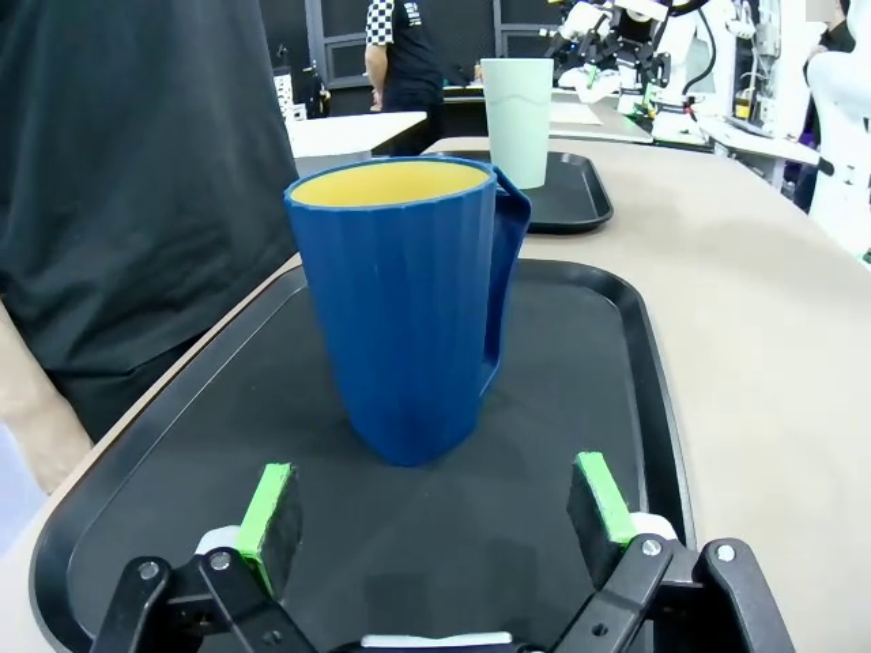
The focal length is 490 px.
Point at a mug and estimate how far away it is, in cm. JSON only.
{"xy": [407, 308], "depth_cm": 16.9}
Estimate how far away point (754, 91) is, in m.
3.27
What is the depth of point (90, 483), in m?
0.19
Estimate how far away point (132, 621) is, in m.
0.07
